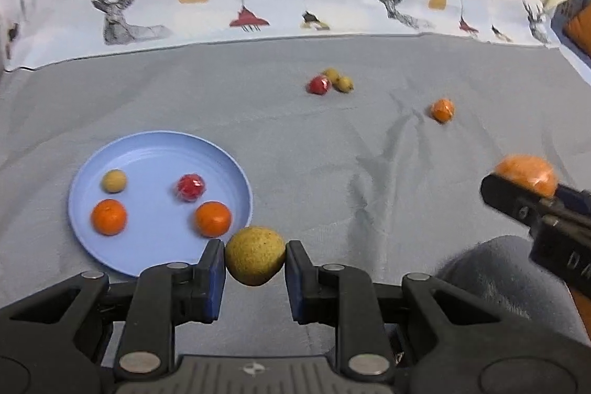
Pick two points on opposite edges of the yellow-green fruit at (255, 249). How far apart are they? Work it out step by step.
Physical size ≈ 2.2 cm
Endpoints: (254, 286), (256, 226)
Size in the image = √((256 - 254)² + (286 - 226)²) = 60 px
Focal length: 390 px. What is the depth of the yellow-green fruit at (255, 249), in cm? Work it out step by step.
Distance = focal length · physical size / size in the image = 390 · 2.2 / 60 = 14.3 cm
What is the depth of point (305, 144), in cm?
52.1
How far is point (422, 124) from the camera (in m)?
0.583
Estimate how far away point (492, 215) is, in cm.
46.8
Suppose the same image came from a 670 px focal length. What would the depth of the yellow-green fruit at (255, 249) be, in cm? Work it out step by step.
Distance = focal length · physical size / size in the image = 670 · 2.2 / 60 = 24.6 cm
